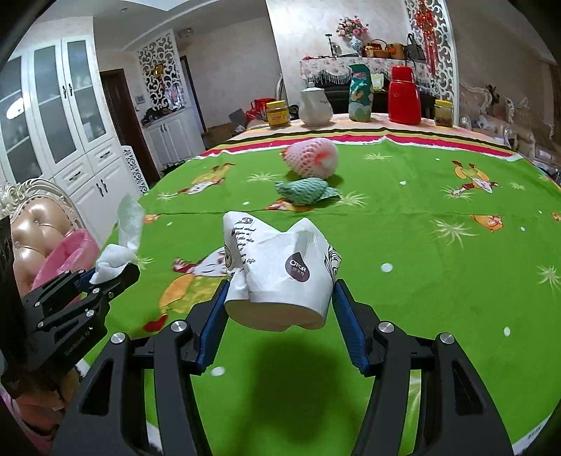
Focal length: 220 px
please estimate depth for pixel x=366, y=195
[centimetres]
approximately 31 centimetres
Which is farther out, pixel x=230, y=111 or the crushed white paper cup located at x=280, y=276?
pixel x=230, y=111
Identify the one closer to the camera: pixel x=315, y=406 or pixel x=236, y=83.
pixel x=315, y=406
How far back from the lens is pixel x=166, y=91 in centimetres?
approximately 252 centimetres
In this image, which is closer: pixel x=203, y=114 or pixel x=322, y=246?
pixel x=322, y=246
Let me check the distance from the crushed white paper cup located at x=280, y=276 to pixel x=366, y=195. [centimetres]
approximately 26 centimetres
